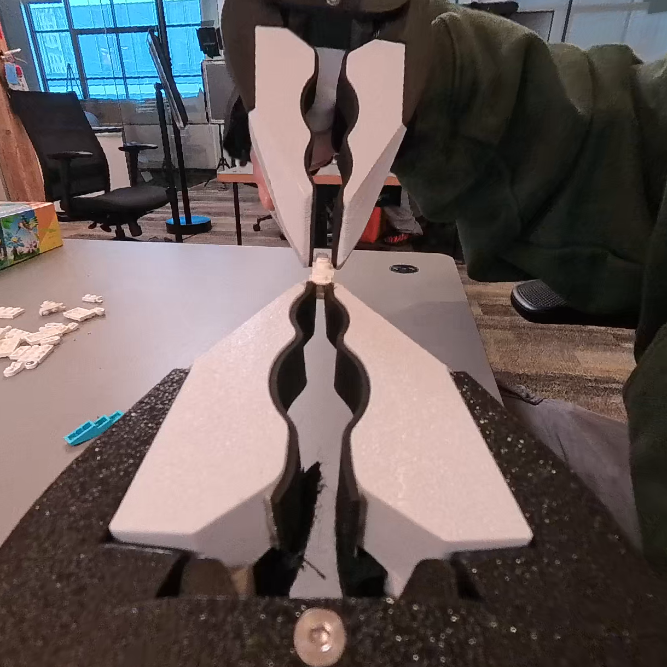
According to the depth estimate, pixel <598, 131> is 303 mm from the camera.
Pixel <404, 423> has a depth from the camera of 83 mm.
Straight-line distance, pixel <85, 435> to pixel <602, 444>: 388 mm.
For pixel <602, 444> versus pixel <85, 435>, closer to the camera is pixel <85, 435>.
